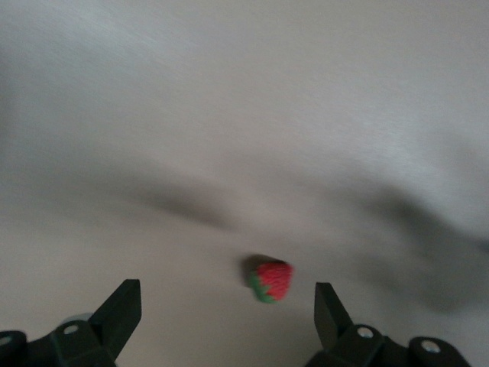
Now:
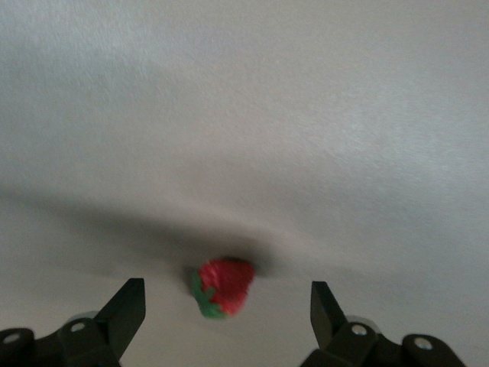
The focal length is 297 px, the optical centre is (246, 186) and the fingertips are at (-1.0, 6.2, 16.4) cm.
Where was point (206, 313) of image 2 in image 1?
[260, 298]
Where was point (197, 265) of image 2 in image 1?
[252, 263]
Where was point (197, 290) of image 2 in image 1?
[254, 283]
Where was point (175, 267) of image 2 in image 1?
[236, 263]
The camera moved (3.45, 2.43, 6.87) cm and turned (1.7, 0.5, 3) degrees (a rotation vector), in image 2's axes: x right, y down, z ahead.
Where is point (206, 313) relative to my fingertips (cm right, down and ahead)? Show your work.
In image 1: (260, 298)
Lens distortion: small
With the camera's turn undone = (260, 298) rotated by (-1.7, -0.5, -3) degrees = (264, 307)
Disparity in x = 264 - 206 = 58 px
Pixels from centre = 264 - 246 = 18 px
Depth = (focal length * move right - pixels from centre * move ahead) / disparity = (297 * 3.45 - 18 * 6.87) / 58 = (1024.65 - 123.66) / 58 = 900.99 / 58 = 15.5 cm
Right of the camera = (x - centre x) * depth / focal length = (206 - 246) * 15.5 / 297 = -2.1 cm
Down from the camera = (y - centre y) * depth / focal length = (313 - 186) * 15.5 / 297 = 6.6 cm
Offset = (right, down, depth) - fingertips = (-2.1, 6.6, 15.5) - (-1.0, 6.2, 16.4) = (-1.1, 0.4, -0.9) cm
Between the fingers? yes
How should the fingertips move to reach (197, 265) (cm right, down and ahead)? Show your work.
In image 1: (252, 263)
Lens distortion: small
With the camera's turn undone = (252, 263) rotated by (-1.7, -0.5, -3) degrees = (254, 272)
Disparity in x = 254 - 197 = 57 px
Pixels from centre = 254 - 246 = 8 px
Depth = (focal length * move right - pixels from centre * move ahead) / disparity = (297 * 3.45 - 8 * 6.87) / 57 = (1024.65 - 54.96) / 57 = 969.69 / 57 = 17.0 cm
Right of the camera = (x - centre x) * depth / focal length = (197 - 246) * 17.0 / 297 = -2.8 cm
Down from the camera = (y - centre y) * depth / focal length = (265 - 186) * 17.0 / 297 = 4.5 cm
Offset = (right, down, depth) - fingertips = (-2.8, 4.5, 17.0) - (-1.0, 6.2, 16.4) = (-1.8, -1.7, 0.6) cm
Between the fingers? maybe
